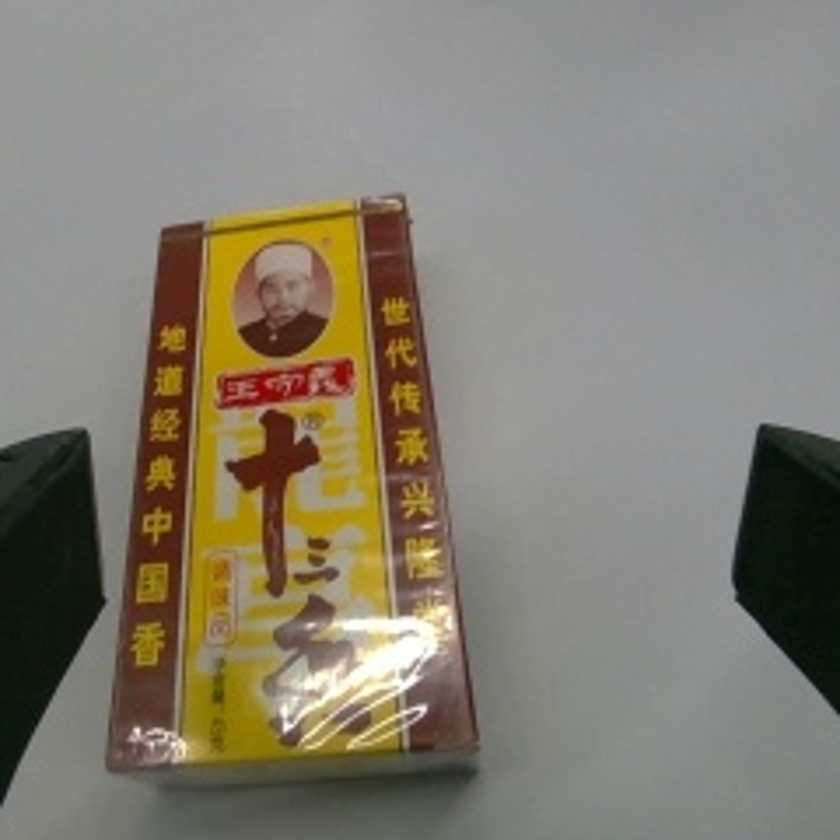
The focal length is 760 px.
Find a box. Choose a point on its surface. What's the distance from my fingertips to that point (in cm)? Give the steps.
Where the fingertips would meet: pixel (401, 470), depth ≈ 11.4 cm
Box: pixel (292, 673), depth ≈ 12.1 cm
Forward = object depth − fingertip depth = 12.1 − 11.4 = 0.7 cm
Right of the fingertips ≈ -1.7 cm
Down from the fingertips ≈ 3.3 cm
Total distance = √(forward² + right² + down²) = √(0.7² + (-1.7)² + 3.3²) = 3.8 cm
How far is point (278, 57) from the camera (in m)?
0.247
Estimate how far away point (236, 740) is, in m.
0.117
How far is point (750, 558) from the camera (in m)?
0.089
